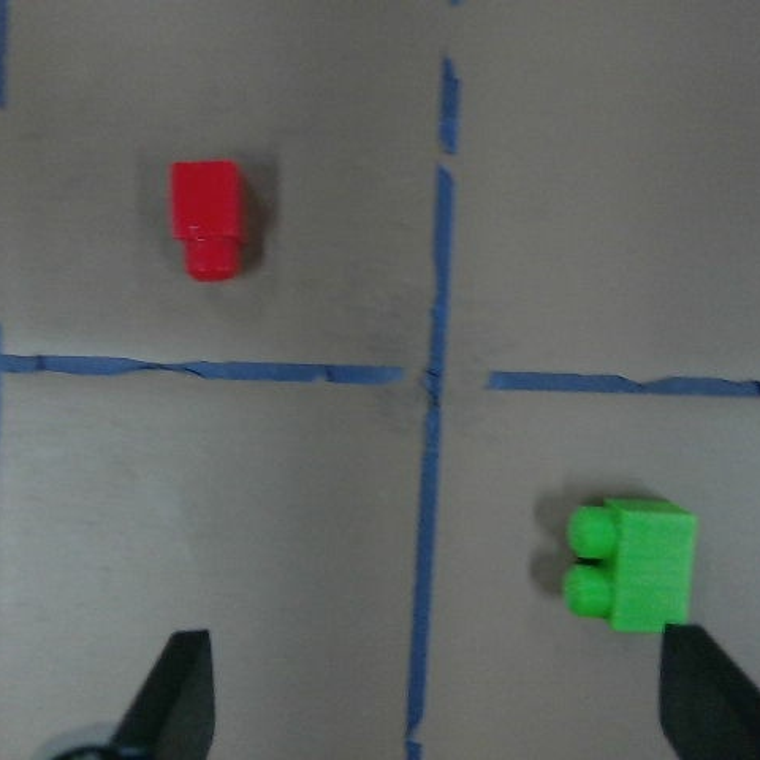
[request] A horizontal line sweeps down the photo from the top edge. Which of the green block at 637,542 or the red block at 208,206 does it touch first?
[reply] the red block
[request] Which way does the red block at 208,206 travel if it's shoved inward, toward the photo's middle, left or right?
[reply] right
[request] Once the picture is given a quarter turn to the right, is the red block at 208,206 positioned higher or lower than the green block at 637,542?
[reply] higher
